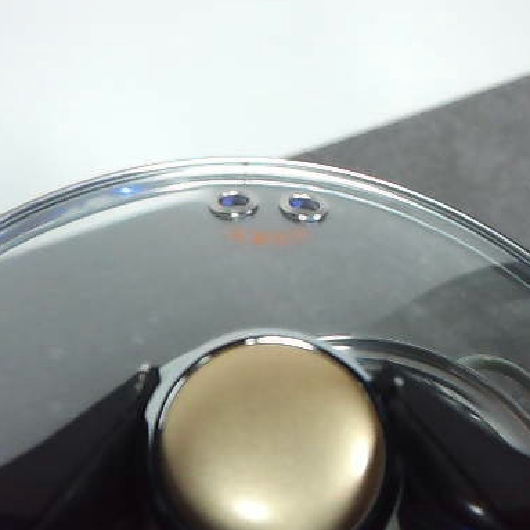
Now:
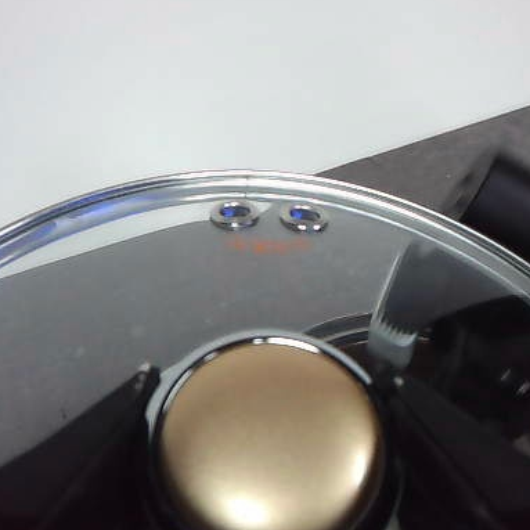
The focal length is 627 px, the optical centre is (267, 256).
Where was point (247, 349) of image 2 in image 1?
moved
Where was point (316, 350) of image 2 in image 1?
moved
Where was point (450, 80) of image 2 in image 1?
[391, 70]
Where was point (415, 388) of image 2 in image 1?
on the gripper
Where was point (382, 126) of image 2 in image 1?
[321, 118]
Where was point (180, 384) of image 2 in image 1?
moved
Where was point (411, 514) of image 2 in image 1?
on the gripper
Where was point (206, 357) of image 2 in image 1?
moved
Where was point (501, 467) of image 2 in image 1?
on the gripper
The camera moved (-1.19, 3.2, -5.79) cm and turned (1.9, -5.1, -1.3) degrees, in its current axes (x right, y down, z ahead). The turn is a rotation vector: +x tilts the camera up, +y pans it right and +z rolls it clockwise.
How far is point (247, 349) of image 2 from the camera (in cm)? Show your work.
Same point in image 1: it moved, so can't triangulate
Depth by eye ≈ 11.4 cm
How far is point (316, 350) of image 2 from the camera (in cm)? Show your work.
Same point in image 1: it moved, so can't triangulate
Depth by eye ≈ 11.4 cm
